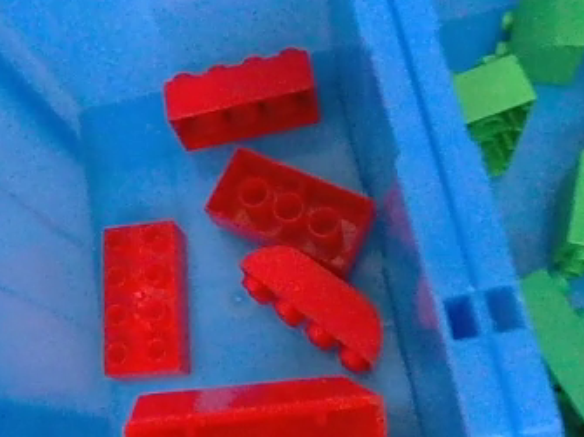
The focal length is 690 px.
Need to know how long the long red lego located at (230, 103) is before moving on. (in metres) about 0.06 metres
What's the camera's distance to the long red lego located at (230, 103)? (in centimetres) about 29 centimetres
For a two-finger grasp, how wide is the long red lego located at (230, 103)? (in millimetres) about 34 millimetres
